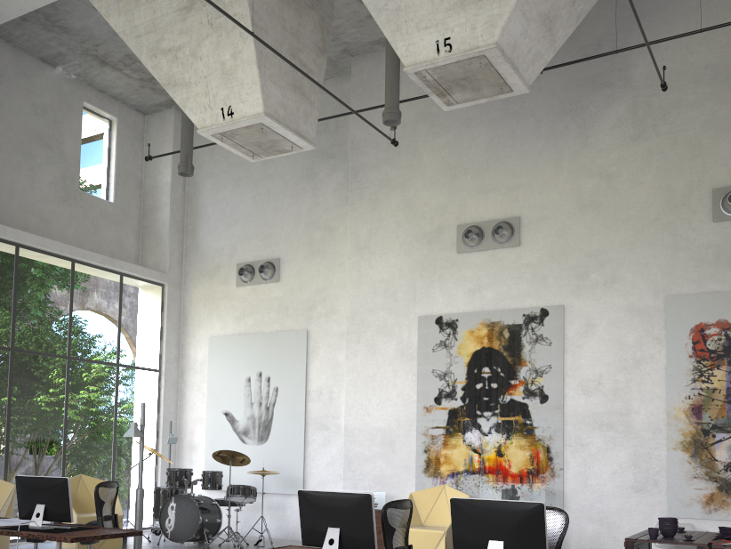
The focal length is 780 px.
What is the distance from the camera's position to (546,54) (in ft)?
31.9

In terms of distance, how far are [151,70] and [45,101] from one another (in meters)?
4.72

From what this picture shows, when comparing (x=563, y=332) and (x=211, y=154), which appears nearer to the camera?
(x=563, y=332)

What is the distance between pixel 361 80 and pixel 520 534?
10449 mm

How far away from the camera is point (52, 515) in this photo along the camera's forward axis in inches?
305

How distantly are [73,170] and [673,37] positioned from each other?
10.4 meters

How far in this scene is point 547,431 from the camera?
11.4m

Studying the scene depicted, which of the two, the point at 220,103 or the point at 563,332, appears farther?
the point at 563,332

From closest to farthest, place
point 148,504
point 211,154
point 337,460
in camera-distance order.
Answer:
point 337,460
point 211,154
point 148,504

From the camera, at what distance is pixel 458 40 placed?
9060 mm

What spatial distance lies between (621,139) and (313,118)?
14.6 ft

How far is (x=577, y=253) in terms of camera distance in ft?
38.7

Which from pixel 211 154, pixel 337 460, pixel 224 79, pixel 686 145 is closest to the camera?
pixel 224 79

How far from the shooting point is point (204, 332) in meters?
15.6

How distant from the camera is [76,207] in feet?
49.1

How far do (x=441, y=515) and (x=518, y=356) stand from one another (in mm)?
2669

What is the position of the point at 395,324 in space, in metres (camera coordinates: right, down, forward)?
(0.49, 0.83, 13.02)

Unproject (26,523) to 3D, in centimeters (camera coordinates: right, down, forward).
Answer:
(-378, 274, 825)

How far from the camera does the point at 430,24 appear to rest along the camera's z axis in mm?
9191

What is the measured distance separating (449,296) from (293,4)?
15.8 feet

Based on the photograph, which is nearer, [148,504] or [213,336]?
[213,336]

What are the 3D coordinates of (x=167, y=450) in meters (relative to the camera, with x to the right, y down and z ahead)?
(-3.95, 3.48, 15.13)

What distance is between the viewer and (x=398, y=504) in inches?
268
